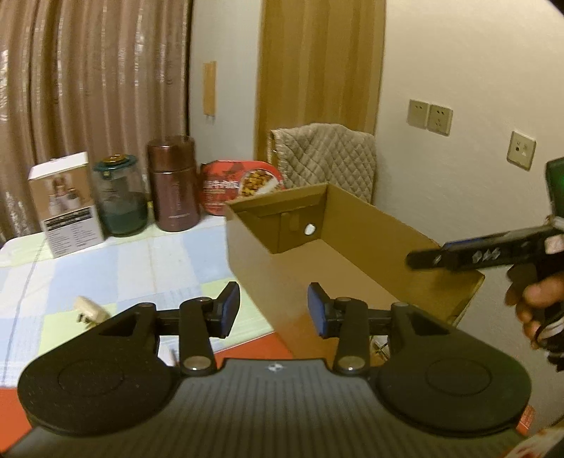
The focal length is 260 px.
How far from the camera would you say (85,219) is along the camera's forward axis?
0.441 metres

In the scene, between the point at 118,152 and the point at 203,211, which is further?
the point at 118,152

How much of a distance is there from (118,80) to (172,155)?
38.86 inches

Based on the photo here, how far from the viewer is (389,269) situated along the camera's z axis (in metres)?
0.406

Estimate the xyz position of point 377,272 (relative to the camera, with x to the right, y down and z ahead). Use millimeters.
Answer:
(180, 85, 433)

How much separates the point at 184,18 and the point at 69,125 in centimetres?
80.6

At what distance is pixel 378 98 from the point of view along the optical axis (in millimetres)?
850

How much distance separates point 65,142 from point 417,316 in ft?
4.911

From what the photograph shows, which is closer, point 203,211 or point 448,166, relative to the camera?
point 203,211

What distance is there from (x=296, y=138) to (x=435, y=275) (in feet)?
1.678

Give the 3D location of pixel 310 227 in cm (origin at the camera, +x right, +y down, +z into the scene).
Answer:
(7.1, 0.7, 52.3)

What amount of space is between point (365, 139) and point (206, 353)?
2.899ft

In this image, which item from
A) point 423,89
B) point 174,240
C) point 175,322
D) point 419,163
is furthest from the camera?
point 419,163

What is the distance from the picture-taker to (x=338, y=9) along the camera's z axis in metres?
0.598

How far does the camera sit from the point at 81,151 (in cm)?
108.6

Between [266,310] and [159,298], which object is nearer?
[266,310]

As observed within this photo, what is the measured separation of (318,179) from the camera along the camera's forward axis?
0.771 meters

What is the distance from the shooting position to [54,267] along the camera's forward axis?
15.43 inches

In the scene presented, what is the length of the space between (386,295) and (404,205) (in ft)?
1.934

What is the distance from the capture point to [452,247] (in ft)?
0.595

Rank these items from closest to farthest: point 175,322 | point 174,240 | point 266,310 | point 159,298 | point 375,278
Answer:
point 175,322 → point 266,310 → point 159,298 → point 375,278 → point 174,240

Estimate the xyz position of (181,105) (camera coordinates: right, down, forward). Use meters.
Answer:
(-0.499, -0.633, 1.238)

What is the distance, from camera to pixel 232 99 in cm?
77.4
